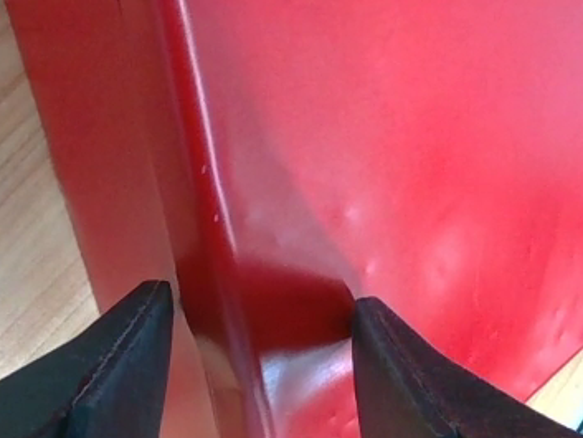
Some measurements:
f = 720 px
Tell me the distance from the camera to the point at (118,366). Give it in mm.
98 mm

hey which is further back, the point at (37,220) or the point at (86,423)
The point at (37,220)

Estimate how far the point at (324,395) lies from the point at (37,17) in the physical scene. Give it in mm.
98 mm

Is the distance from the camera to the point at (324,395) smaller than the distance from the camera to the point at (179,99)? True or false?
False

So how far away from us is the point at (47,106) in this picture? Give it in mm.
158 mm

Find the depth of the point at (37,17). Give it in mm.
142 mm

